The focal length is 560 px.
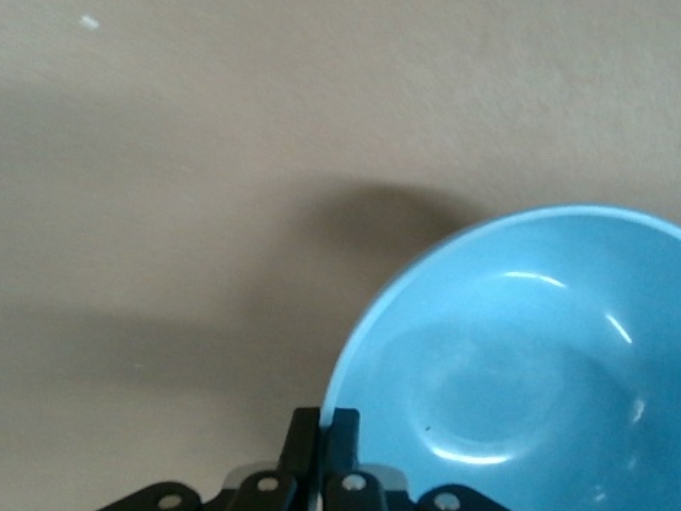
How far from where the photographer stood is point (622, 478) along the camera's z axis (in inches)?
7.46

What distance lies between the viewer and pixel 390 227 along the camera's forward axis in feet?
0.701

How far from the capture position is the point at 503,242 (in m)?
0.179

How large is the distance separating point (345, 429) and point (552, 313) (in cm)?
8.9

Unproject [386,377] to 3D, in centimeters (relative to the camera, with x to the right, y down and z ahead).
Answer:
(1.6, 4.1, 18.9)

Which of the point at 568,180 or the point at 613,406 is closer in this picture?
the point at 613,406

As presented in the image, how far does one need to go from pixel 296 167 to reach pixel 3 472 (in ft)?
0.543

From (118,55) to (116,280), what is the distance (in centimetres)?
7.9

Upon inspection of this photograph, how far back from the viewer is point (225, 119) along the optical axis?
19.8 cm

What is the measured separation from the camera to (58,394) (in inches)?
8.55

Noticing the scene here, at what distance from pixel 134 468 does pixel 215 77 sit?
156 millimetres

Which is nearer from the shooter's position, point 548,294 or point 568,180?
point 548,294

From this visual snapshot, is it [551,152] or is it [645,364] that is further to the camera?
[551,152]

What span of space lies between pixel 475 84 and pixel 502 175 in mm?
36

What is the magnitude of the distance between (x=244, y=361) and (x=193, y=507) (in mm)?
109

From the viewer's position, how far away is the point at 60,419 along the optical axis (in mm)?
220

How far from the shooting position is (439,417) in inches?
7.82

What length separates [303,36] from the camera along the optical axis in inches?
7.63

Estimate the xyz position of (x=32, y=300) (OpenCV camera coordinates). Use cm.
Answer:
(-11.2, 1.6, 20.7)

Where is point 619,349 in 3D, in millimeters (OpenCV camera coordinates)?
(97, 33, 192)

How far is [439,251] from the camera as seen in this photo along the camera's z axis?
0.485 feet
